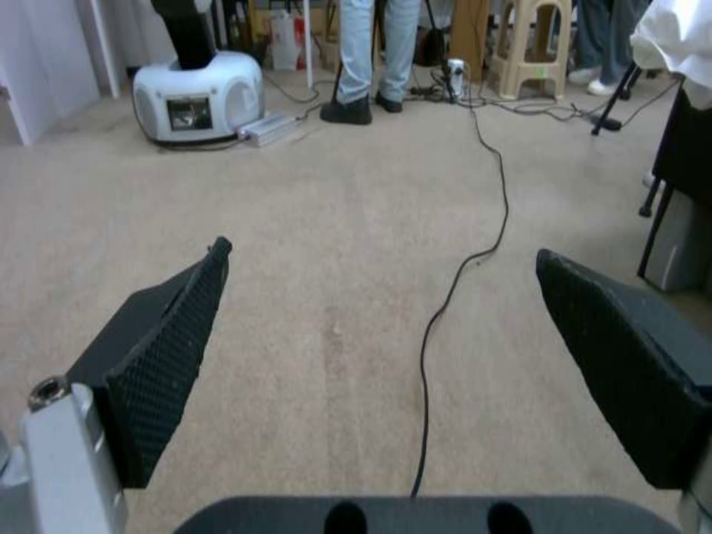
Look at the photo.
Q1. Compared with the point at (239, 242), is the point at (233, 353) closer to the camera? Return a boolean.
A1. True

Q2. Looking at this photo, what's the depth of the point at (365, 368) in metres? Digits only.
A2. 0.649

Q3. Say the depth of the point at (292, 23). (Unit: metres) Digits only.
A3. 2.575

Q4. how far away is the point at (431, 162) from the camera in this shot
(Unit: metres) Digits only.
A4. 1.368

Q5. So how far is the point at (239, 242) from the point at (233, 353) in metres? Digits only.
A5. 0.341

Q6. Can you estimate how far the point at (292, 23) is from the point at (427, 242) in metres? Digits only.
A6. 2.159

